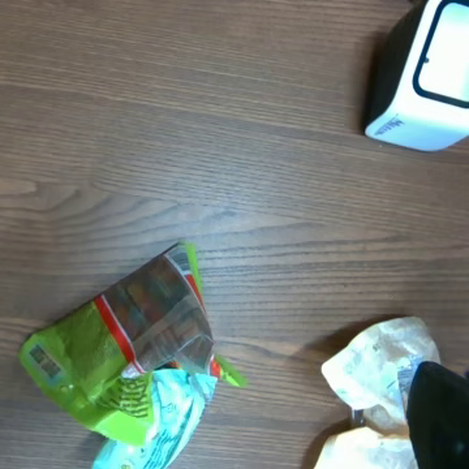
1. Along the gripper's pointing direction, how far is the fingertip plane from the teal packet at x=181, y=388, in millimetres? Reply in plain English.
The approach-axis offset between the TCP and the teal packet at x=181, y=388 is 182 mm.
2. Operator here: in the gripper camera, should I jog up or down to aim at the teal packet at x=181, y=388? Reply in plain English.
Judging by the wrist camera, the tool tip reaches alignment with the teal packet at x=181, y=388 by moving down.
